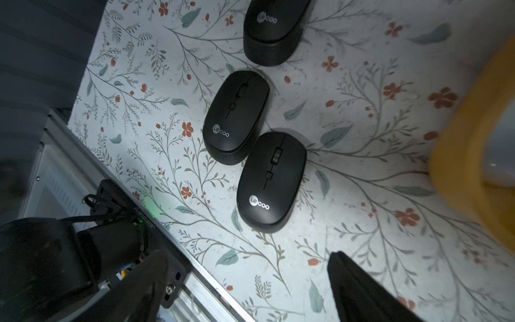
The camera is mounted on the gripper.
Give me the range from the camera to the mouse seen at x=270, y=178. approximately 17.1 cm
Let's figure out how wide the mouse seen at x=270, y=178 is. approximately 5.6 cm
